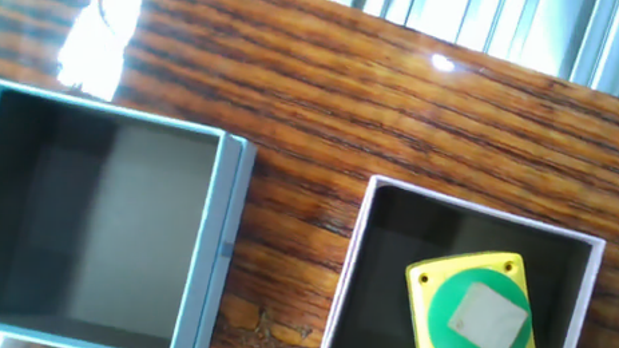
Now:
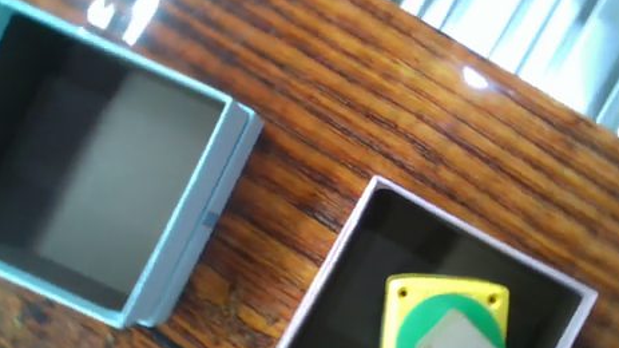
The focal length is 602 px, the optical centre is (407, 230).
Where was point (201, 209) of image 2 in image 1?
[216, 242]
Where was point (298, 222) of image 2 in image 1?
[309, 235]
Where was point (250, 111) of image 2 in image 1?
[242, 140]
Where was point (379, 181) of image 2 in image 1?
[378, 179]
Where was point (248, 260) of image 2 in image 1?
[270, 281]
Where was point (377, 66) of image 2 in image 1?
[352, 72]
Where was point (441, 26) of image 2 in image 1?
[405, 21]
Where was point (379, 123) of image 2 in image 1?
[364, 126]
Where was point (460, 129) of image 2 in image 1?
[442, 114]
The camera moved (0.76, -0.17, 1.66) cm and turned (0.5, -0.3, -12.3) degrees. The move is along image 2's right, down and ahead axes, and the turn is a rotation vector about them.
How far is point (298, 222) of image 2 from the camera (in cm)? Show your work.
Same point in image 1: (309, 235)
Lens distortion: small
With the camera's turn undone = (309, 235) rotated by (-0.5, 0.3, 12.3) degrees = (313, 220)
Disparity in x = 313 - 298 = 15 px
Pixels from centre = 313 - 407 = -94 px
Depth = (focal length * move right - pixels from centre * move ahead) / disparity = (602 * 0.76 - (-94) * 1.66) / 15 = (457.52 - (-156.04)) / 15 = 613.56 / 15 = 40.9 cm
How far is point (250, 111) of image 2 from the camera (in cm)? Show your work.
Same point in image 1: (242, 140)
Lens distortion: small
With the camera's turn undone = (242, 140) rotated by (-0.5, 0.3, 12.3) degrees = (268, 113)
Disparity in x = 268 - 250 = 18 px
Pixels from centre = 268 - 407 = -139 px
Depth = (focal length * move right - pixels from centre * move ahead) / disparity = (602 * 0.76 - (-139) * 1.66) / 18 = (457.52 - (-230.74)) / 18 = 688.26 / 18 = 38.2 cm
